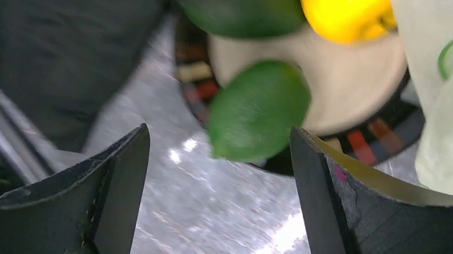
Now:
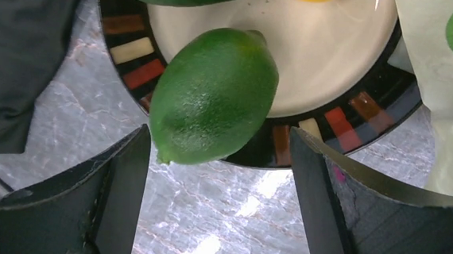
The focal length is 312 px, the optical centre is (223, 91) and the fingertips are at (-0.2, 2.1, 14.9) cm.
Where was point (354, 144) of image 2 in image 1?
[371, 160]
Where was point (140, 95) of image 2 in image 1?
[196, 109]
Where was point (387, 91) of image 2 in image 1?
[399, 120]
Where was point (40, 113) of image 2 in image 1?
[103, 119]
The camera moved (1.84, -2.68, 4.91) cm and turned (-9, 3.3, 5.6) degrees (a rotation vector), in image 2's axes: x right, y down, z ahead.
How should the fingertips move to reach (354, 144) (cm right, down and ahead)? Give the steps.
Match in image 1: (371, 160)
Lens distortion: small
Corrected for the turn = (371, 160) rotated by (9, -3.3, -5.6) degrees = (350, 96)
Disparity in y = 96 − 144 = -48 px
Pixels from centre = 96 − 91 = 5 px
Depth = (focal length × move down − pixels from centre × move ahead) ÷ disparity = (312 × (-2.68) − 5 × 4.91) ÷ (-48) = (-836.16 − 24.55) ÷ (-48) = -860.71 ÷ (-48) = 17.9 cm
Right of the camera = (x − centre x) × depth ÷ focal length = (354 − 223) × 17.9 ÷ 312 = 7.5 cm
Down from the camera = (y − centre y) × depth ÷ focal length = (144 − 91) × 17.9 ÷ 312 = 3.0 cm
Offset = (right, down, depth) − fingertips = (7.5, 3.0, 17.9) − (-0.2, 2.1, 14.9) = (7.7, 0.9, 3.0) cm
Between the fingers? no
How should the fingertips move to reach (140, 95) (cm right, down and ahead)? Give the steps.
Match in image 1: (196, 109)
Lens distortion: small
Corrected for the turn = (196, 109) rotated by (9, -3.3, -5.6) degrees = (177, 63)
Disparity in x = 177 − 140 = 37 px
Pixels from centre = 177 − 223 = -46 px
Depth = (focal length × move right − pixels from centre × move ahead) ÷ disparity = (312 × 1.84 − (-46) × 4.91) ÷ 37 = (574.08 − (-225.86)) ÷ 37 = 799.94 ÷ 37 = 21.6 cm
Right of the camera = (x − centre x) × depth ÷ focal length = (140 − 223) × 21.6 ÷ 312 = -5.7 cm
Down from the camera = (y − centre y) × depth ÷ focal length = (95 − 91) × 21.6 ÷ 312 = 0.3 cm
Offset = (right, down, depth) − fingertips = (-5.7, 0.3, 21.6) − (-0.2, 2.1, 14.9) = (-5.5, -1.8, 6.7) cm
Between the fingers? no
